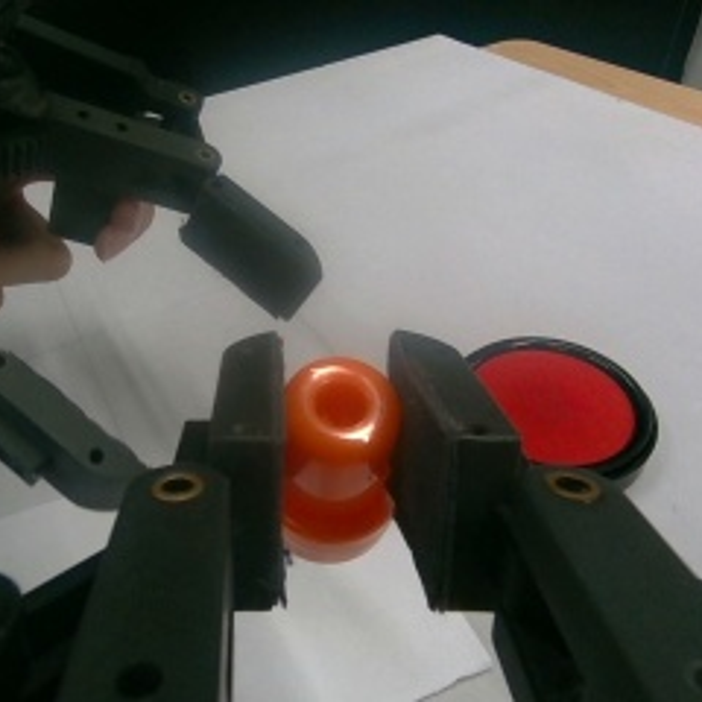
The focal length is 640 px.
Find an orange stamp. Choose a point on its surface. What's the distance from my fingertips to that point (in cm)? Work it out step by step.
Where the fingertips would meet: pixel (329, 387), depth ≈ 11.2 cm
Orange stamp: pixel (337, 440), depth ≈ 9.0 cm
Ahead = object depth − fingertip depth = 9.0 − 11.2 = -2.2 cm
Right of the fingertips ≈ -0.1 cm
Down from the fingertips ≈ 0.6 cm
Total distance = √(ahead² + right² + down²) = √((-2.2)² + (-0.1)² + 0.6²) = 2.3 cm
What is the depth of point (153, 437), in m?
0.241
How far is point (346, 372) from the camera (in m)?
0.094
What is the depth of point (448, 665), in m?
0.170
